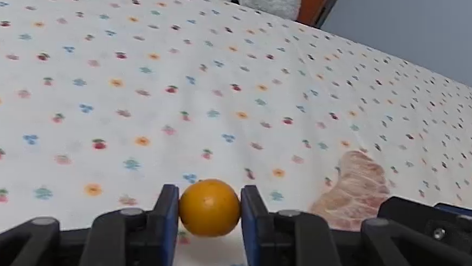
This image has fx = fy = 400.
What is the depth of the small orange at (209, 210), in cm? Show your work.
True size ≈ 2.1 cm
Edge pixels: (209, 179), (209, 236)
Apparent size = 236 − 179 = 57 px
Depth = focal length × true size ÷ apparent size = 400 × 2.1 ÷ 57 = 14.7 cm
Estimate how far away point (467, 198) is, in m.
0.307
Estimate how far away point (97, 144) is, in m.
0.211
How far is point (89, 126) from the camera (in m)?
0.219
